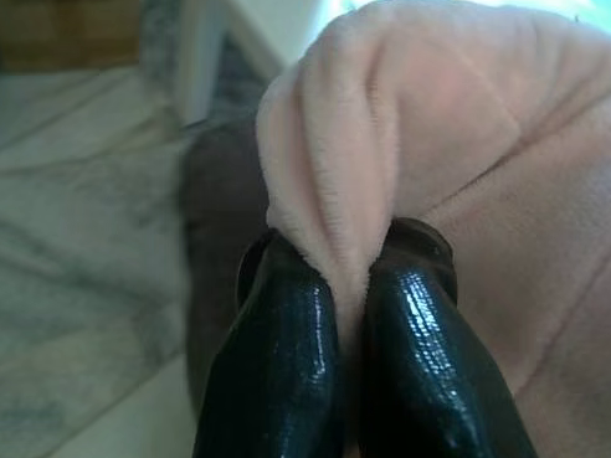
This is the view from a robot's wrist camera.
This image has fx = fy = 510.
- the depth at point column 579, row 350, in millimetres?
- about 86 mm
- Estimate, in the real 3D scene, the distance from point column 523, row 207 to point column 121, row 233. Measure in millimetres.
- about 824 mm
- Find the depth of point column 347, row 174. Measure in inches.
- about 2.9 in
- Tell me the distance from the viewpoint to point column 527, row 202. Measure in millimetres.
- about 99 mm
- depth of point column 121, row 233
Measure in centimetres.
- about 84.5 cm
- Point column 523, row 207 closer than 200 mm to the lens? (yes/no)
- yes
